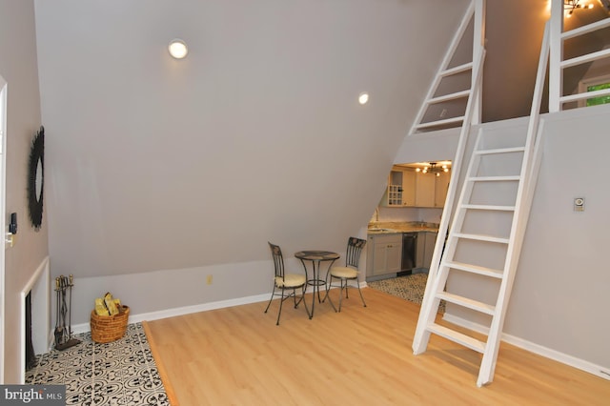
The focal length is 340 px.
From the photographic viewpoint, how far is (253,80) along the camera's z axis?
278 cm

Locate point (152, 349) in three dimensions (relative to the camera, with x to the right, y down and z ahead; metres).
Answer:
(-1.42, 1.36, 3.12)

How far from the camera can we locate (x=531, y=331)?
10.5 feet

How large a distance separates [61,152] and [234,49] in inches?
62.3

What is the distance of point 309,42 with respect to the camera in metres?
2.77

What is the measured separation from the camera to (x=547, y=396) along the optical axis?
2.48 m

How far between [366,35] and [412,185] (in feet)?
13.3

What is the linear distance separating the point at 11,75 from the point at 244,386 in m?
2.45

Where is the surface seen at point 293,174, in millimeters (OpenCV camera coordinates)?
(-133, -314, 3756)

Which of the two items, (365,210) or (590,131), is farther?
(365,210)

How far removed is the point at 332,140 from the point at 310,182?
589mm

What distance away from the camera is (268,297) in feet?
15.3

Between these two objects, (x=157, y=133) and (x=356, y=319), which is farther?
(x=356, y=319)

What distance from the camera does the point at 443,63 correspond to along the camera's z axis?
12.6 ft

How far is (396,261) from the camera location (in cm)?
596

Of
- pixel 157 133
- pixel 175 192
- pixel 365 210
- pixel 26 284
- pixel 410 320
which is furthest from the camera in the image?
pixel 365 210

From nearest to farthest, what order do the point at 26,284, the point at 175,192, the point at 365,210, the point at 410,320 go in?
the point at 26,284
the point at 175,192
the point at 410,320
the point at 365,210

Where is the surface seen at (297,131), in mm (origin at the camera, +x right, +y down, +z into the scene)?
(-71, -718, 3354)

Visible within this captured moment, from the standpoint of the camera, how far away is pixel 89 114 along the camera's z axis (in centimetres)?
248

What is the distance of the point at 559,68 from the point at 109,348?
4.91 m

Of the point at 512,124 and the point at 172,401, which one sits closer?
the point at 172,401

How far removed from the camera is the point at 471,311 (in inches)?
145

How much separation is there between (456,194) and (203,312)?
3348 millimetres
